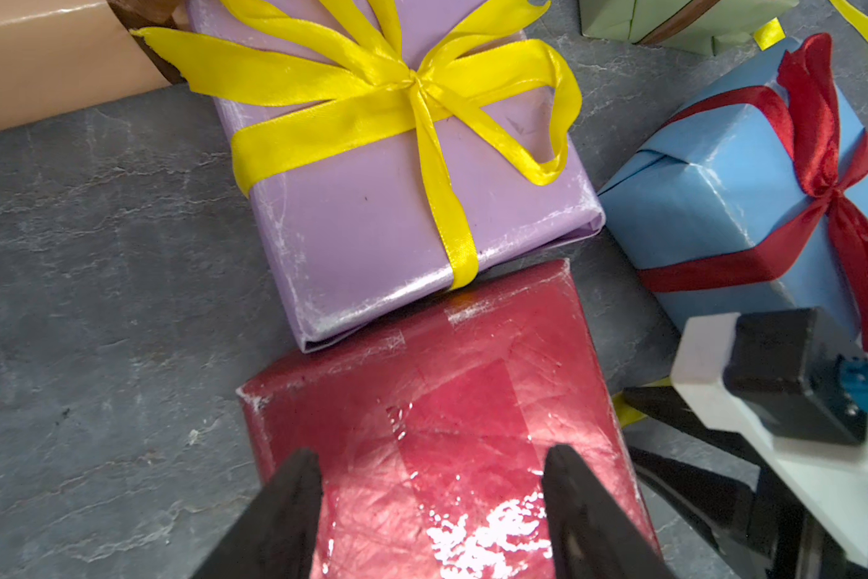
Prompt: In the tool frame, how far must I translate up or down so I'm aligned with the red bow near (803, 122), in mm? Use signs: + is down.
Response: -39

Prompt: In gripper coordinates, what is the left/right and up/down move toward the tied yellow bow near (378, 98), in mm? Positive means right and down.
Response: -16, -61

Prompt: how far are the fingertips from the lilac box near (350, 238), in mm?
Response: 78

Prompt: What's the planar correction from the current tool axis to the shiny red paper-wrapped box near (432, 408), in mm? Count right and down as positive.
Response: 4, 31

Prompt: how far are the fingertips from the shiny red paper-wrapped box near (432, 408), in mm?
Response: 55

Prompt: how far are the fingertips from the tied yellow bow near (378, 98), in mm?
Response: 118

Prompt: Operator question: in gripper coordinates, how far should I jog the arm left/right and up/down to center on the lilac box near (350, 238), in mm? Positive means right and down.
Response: -26, -20

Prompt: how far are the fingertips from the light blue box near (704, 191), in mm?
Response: 194

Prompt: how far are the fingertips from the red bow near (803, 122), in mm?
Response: 260

